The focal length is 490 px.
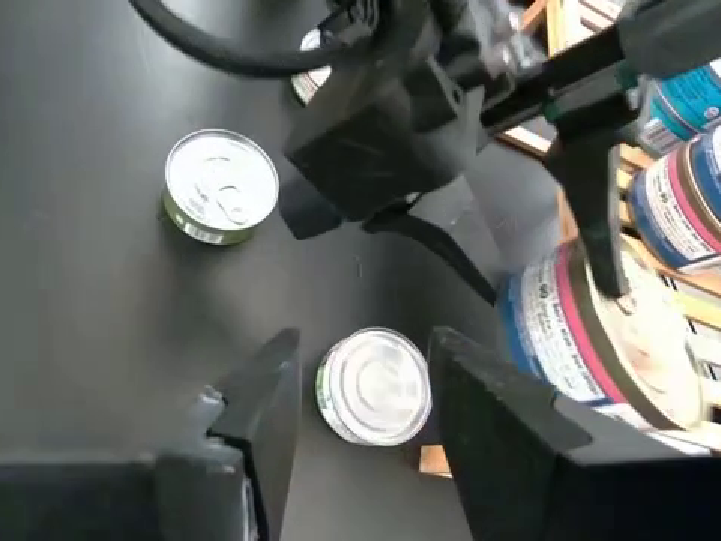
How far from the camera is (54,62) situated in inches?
14.50

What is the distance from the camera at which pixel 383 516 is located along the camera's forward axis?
0.360 metres

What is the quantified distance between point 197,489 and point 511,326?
17.3 centimetres

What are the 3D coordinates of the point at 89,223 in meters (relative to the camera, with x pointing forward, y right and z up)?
(0.337, -0.196, 0.034)

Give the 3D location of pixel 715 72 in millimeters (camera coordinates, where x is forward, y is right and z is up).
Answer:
(328, 227, 127)

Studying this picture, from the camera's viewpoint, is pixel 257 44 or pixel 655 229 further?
pixel 257 44

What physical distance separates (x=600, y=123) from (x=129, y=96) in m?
0.361

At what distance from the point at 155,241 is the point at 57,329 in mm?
91

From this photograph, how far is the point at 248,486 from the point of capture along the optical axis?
0.060 metres

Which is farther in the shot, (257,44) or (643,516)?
(257,44)

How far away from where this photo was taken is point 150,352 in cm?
32.6

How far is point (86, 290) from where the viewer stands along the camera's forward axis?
321mm

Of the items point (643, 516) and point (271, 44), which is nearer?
point (643, 516)

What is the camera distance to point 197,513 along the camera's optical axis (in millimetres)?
43

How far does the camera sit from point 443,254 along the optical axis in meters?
0.220

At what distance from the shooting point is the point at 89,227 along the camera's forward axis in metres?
0.336

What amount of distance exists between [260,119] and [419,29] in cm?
33.8

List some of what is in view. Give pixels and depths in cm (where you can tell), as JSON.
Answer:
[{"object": "green-sided can", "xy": [371, 389], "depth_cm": 35.5}, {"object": "lid", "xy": [634, 353]}]
